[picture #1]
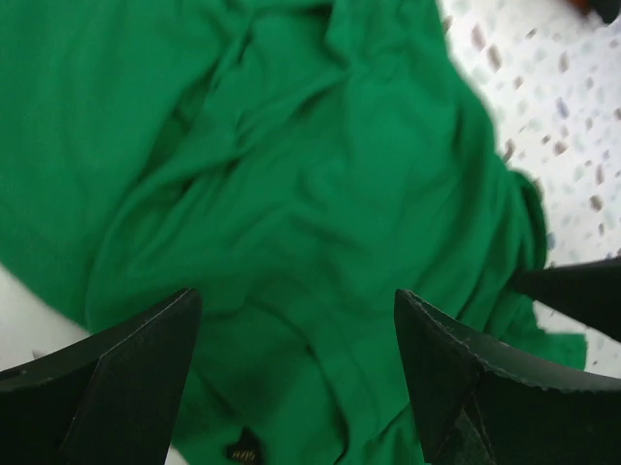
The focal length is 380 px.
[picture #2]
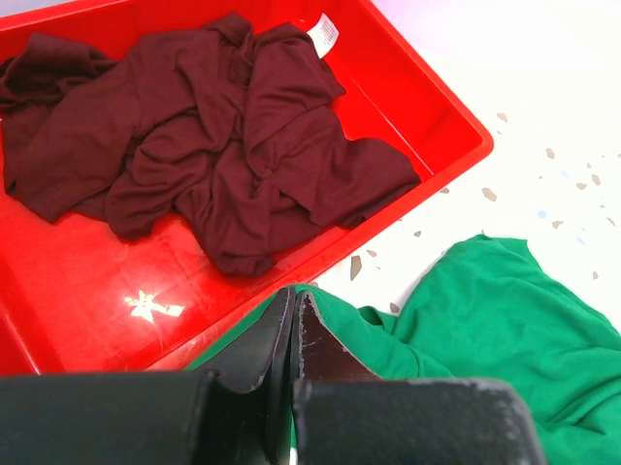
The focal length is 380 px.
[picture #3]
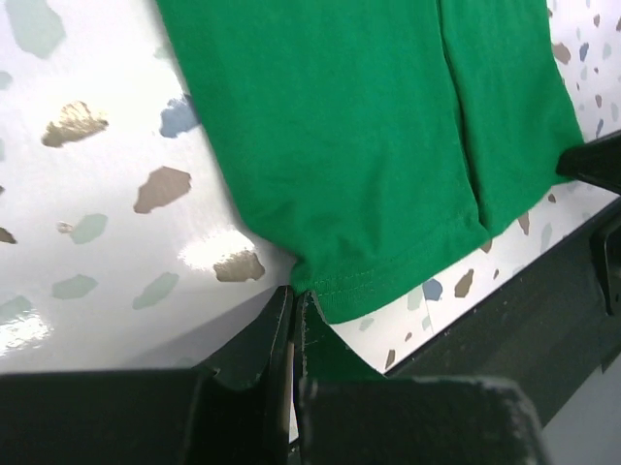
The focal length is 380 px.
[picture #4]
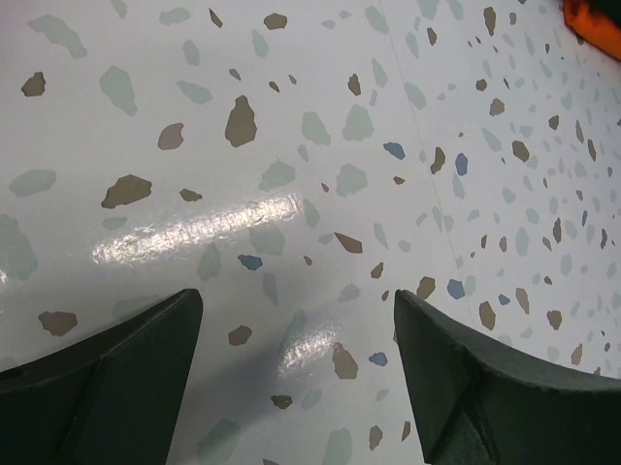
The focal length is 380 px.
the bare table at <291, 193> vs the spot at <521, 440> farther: The bare table at <291, 193>
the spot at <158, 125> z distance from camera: 15 cm
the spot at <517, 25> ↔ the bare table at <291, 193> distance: 26 cm
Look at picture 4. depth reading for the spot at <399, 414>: 20 cm
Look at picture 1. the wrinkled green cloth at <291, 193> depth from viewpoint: 19 cm
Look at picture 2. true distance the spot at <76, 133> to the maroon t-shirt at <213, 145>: 11 cm
